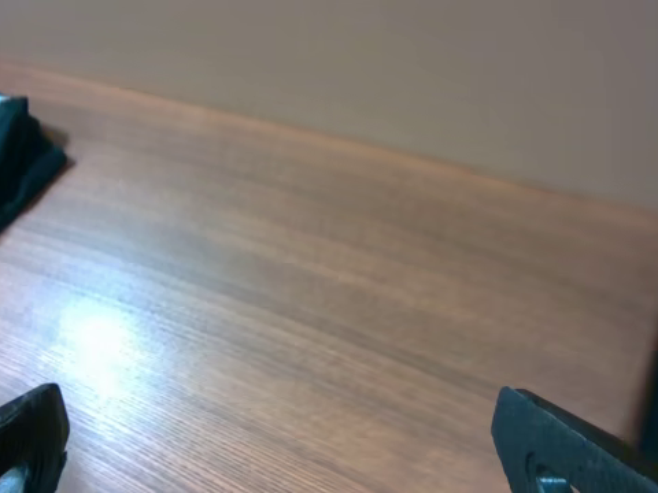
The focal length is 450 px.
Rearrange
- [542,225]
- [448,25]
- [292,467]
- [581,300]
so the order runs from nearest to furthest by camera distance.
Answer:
[292,467], [448,25], [581,300], [542,225]

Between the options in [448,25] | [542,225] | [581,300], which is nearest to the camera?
[448,25]

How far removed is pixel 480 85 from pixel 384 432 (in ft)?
1.007

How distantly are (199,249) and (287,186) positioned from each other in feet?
0.383

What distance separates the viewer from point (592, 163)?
43.5cm

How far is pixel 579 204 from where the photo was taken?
18.12 inches

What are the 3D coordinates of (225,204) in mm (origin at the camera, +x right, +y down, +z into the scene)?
(-112, -45, 472)

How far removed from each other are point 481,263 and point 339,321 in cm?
14.5

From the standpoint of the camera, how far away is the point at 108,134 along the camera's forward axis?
21.07 inches

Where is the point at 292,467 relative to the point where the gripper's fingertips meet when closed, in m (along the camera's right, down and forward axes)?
(-0.019, 0.134, 0.241)

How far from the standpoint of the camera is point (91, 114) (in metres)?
0.557

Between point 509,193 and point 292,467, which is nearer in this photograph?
point 292,467

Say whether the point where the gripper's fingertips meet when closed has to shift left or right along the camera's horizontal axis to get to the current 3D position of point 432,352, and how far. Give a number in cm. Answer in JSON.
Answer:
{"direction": "right", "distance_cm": 9.5}

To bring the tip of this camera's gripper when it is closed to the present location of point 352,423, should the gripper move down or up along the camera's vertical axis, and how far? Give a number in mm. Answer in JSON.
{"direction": "down", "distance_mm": 105}

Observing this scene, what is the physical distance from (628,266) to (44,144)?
0.633 m

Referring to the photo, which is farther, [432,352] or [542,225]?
[542,225]

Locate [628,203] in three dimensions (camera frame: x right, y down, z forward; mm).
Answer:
(292, -42, 459)

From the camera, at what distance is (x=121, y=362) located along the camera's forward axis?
0.379 metres

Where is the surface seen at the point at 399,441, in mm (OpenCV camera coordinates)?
(53, 149, 345)

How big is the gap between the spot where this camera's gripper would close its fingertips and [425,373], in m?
0.301

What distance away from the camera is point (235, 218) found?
461mm

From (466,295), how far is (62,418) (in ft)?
1.207

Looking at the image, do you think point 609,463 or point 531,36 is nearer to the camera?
point 609,463

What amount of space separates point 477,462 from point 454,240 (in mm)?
195

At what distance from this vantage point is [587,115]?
1.299 ft

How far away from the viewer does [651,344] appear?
38.4 centimetres

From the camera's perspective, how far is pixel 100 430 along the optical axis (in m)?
0.349
